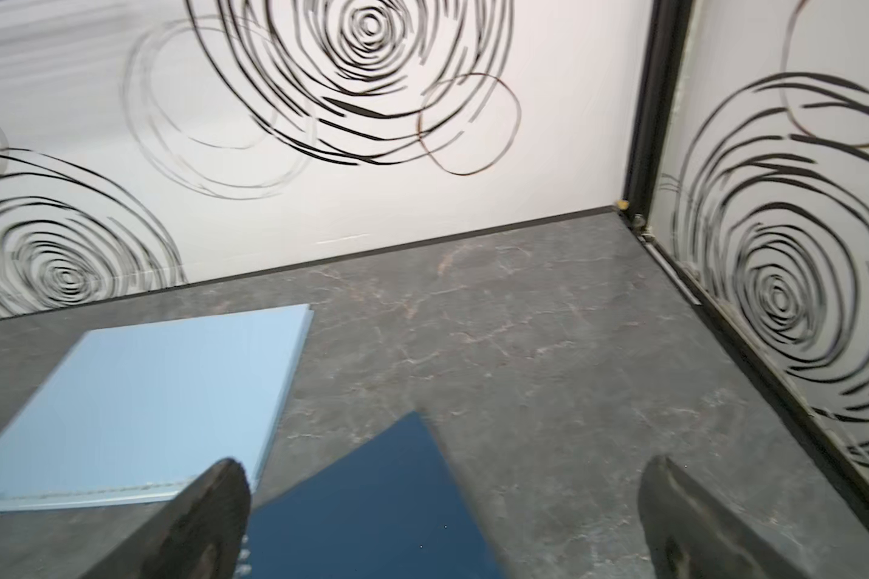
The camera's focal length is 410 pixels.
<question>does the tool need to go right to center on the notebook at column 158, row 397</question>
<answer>No.</answer>
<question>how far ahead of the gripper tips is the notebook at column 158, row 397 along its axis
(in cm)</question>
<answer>About 22.1 cm.</answer>
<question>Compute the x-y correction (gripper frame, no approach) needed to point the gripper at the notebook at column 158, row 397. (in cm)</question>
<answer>27.2 cm to the left, then 20.5 cm down.</answer>
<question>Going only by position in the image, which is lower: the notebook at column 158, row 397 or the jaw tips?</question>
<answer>The jaw tips.</answer>
